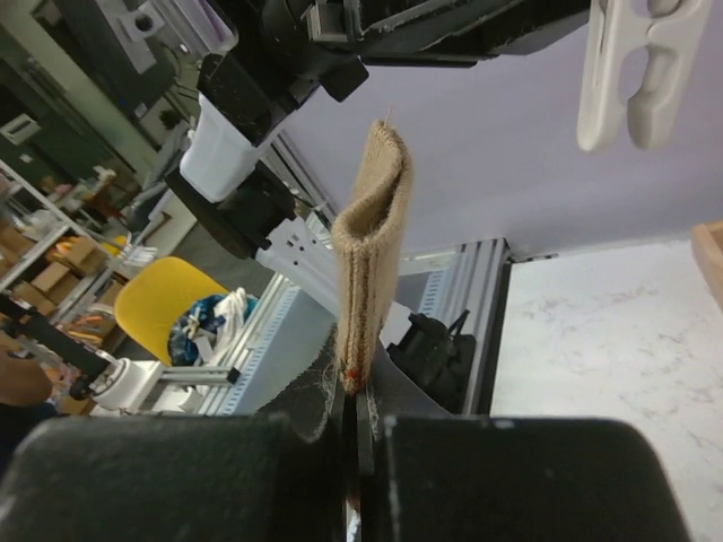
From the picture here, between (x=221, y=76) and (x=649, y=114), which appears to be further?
(x=221, y=76)

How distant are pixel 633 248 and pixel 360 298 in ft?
2.201

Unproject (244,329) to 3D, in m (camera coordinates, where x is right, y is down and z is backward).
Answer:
(-0.267, 0.133, -1.028)

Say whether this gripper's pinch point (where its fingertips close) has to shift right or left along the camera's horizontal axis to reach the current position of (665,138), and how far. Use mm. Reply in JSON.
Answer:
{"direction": "right", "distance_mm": 69}

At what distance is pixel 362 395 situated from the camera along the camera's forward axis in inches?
3.45

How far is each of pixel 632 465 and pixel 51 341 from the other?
1.081m

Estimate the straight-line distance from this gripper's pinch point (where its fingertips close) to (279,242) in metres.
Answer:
0.346

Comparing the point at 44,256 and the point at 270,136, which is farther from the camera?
the point at 44,256

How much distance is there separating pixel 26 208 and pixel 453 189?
12.070 feet

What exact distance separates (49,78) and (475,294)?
16.671ft

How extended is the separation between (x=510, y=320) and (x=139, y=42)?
717mm

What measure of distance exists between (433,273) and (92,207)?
173.35 inches

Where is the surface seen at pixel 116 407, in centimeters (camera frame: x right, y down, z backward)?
(-54.9, 30.6, -99.1)

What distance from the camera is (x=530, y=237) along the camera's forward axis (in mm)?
764

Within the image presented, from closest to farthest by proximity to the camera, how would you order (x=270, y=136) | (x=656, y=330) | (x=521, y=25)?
(x=521, y=25) → (x=270, y=136) → (x=656, y=330)

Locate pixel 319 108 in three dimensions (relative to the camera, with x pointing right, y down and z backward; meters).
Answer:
(-0.065, -0.265, -0.717)

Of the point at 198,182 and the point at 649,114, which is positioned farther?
the point at 198,182

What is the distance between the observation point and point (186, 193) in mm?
461

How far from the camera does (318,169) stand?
81.3 centimetres

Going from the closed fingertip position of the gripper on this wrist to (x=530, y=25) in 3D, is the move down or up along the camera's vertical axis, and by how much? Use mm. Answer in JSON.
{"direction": "up", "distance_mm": 92}

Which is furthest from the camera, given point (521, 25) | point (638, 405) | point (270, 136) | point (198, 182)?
point (638, 405)

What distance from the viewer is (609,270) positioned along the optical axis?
62.5cm

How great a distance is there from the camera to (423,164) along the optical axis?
0.728m

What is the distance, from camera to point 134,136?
497.0 centimetres

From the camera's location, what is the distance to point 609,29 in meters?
0.088

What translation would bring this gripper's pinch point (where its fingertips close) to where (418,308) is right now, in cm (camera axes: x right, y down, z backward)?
(10.5, 4.4, -62.5)

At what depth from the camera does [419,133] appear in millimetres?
687
